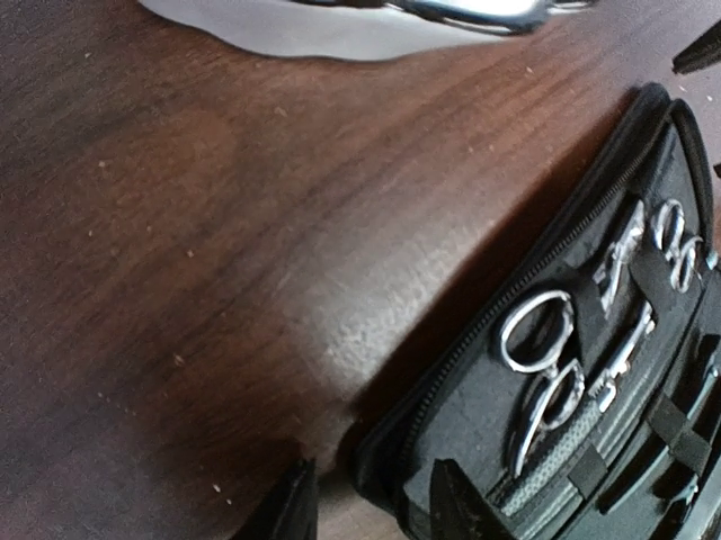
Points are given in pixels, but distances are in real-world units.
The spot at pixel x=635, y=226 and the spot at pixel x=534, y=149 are 5.1 centimetres apart.
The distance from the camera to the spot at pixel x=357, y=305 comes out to 9.4 centimetres.
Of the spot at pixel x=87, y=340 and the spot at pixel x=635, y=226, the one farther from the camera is the spot at pixel x=635, y=226.
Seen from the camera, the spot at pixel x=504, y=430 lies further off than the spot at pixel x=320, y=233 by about 2.3 centimetres.
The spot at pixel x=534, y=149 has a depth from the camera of 11.0 centimetres.
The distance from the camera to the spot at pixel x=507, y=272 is 11.1 centimetres.
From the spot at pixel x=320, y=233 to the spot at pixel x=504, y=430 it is 8.4 centimetres.
